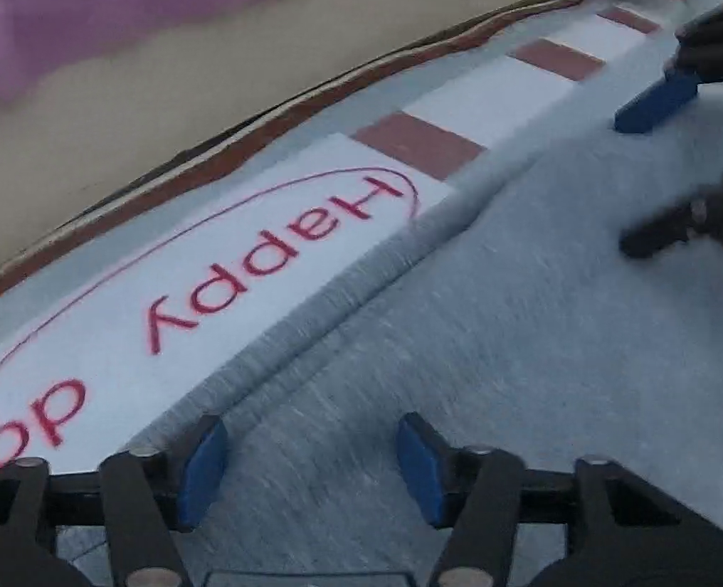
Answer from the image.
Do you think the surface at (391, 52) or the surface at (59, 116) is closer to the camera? the surface at (59, 116)
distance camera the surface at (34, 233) approx. 9.3in
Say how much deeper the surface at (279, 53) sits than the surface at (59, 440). approx. 4.8in
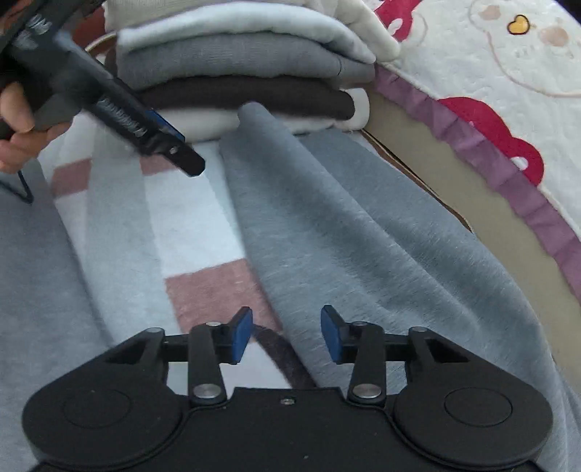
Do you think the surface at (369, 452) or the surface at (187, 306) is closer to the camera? the surface at (369, 452)
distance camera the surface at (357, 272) approx. 8.5in
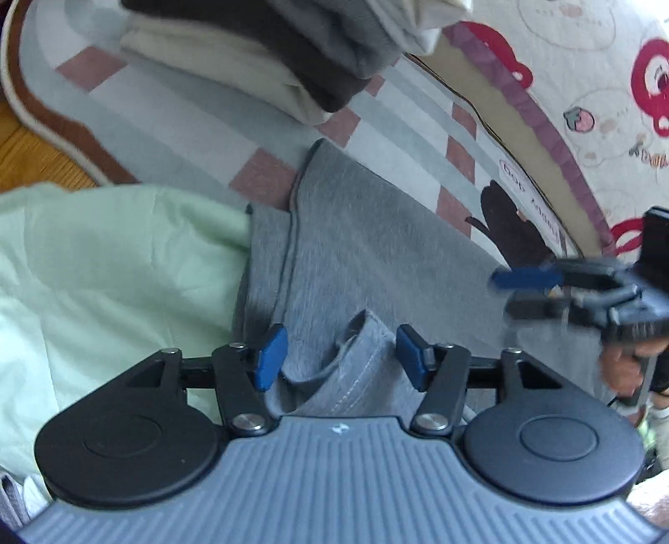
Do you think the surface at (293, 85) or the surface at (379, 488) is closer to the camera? the surface at (379, 488)
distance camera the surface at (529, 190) approx. 24.9in
